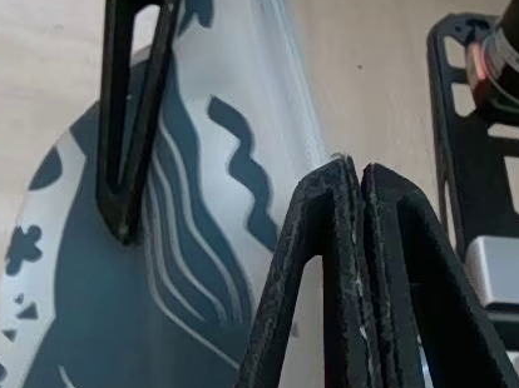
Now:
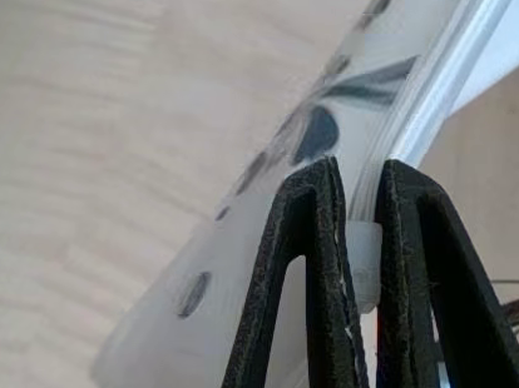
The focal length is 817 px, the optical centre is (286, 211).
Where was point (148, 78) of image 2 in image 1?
out of view
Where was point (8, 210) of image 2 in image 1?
out of view
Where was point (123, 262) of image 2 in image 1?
out of view
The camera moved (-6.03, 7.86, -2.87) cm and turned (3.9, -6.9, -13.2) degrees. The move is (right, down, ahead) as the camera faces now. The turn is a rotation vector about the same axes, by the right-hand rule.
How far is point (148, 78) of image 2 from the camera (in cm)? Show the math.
Match in image 1: out of view, so can't triangulate
Depth ≈ 33.5 cm
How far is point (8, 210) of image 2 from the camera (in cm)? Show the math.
Match in image 1: out of view, so can't triangulate
Depth ≈ 28.6 cm
